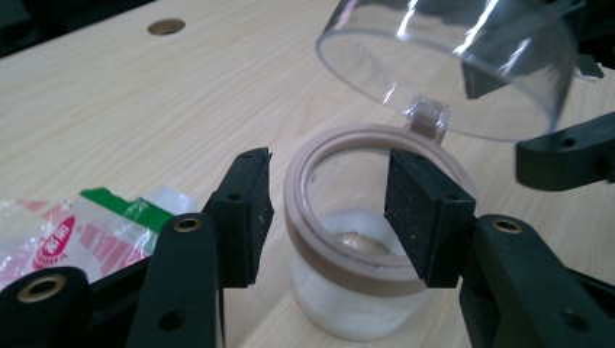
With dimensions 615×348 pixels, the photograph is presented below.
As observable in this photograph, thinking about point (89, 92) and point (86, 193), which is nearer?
point (86, 193)

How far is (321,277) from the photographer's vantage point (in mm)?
122

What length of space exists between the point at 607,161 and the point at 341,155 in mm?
96

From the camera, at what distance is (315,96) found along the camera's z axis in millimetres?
321

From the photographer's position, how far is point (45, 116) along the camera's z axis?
0.302m

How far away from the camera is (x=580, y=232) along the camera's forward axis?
0.221 meters

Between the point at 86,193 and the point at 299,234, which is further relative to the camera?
the point at 86,193

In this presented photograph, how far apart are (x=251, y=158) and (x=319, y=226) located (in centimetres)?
3.8

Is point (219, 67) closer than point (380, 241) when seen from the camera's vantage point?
No

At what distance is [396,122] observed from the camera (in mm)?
294

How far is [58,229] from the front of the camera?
0.557 ft

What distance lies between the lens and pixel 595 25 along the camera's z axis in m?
0.114

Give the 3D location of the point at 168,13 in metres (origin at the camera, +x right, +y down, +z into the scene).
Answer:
(-0.197, -0.229, 0.445)

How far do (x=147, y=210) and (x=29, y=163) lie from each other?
0.188 metres

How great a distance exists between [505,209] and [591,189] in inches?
3.09

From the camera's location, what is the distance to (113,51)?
1.247 feet

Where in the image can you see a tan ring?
(363,279)

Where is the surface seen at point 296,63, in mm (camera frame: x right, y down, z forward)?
(-12, -127, 360)
